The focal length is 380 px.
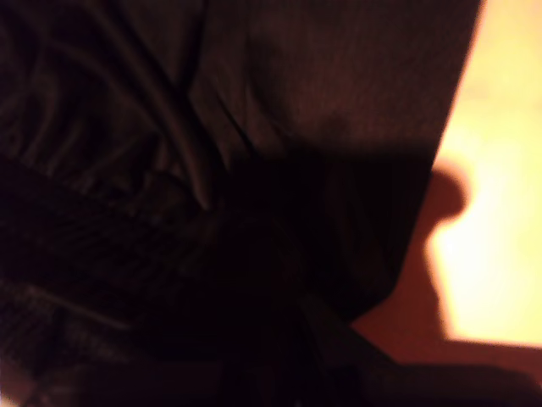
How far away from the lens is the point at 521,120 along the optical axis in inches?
5.77

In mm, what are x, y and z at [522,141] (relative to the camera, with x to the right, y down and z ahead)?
(93, -23, 146)

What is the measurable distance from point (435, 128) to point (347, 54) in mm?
50

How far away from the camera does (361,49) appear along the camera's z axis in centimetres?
16.9

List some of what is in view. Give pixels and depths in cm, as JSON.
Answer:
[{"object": "shorts", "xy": [322, 102], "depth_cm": 17.9}]

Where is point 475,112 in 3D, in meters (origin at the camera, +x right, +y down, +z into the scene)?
(0.078, -0.036, 0.152)

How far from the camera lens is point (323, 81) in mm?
177

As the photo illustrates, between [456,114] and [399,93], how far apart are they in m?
0.024

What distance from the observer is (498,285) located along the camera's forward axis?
0.494 ft

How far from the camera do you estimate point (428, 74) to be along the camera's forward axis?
15.8 centimetres

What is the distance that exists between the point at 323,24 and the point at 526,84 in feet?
0.276

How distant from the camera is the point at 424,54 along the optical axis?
0.518ft

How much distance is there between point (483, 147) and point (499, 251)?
0.041m

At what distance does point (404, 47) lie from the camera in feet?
0.526

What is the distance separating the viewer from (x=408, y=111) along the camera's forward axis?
16.1 cm
